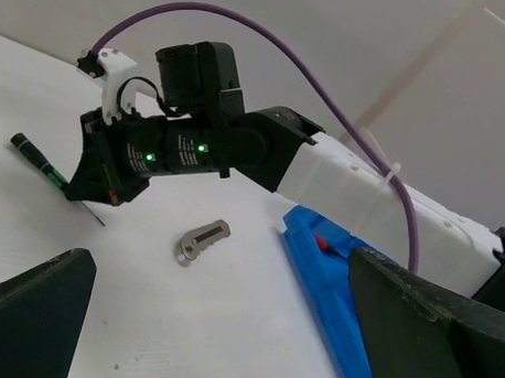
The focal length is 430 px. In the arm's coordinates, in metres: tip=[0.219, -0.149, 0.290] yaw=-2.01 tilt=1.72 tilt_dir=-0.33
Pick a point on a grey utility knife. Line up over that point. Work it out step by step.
Grey utility knife: pixel (202, 241)
Spot straight below the gripper: below the image
Offset right in the image ≈ 0.153 m
Offset up in the image ≈ 0.319 m
Image right, in the arm's axes = (cos(yaw), sin(yaw)) = (cos(-2.01), sin(-2.01)) = (-0.425, -0.905)
Image up, in the arm's axes = (-sin(yaw), cos(yaw)) = (0.905, -0.425)
Move = offset right × image right + offset up × image up = 0.153 × (-0.425, -0.905) + 0.319 × (0.905, -0.425) = (0.224, -0.274) m
Target = tip + move = (0.219, -0.149) + (0.224, -0.274) = (0.443, -0.423) m
Length of the move = √(0.224² + (-0.274)²) = 0.354 m
Lined up to begin with (within 0.02 m)? 0.354 ≥ 0.02, so no
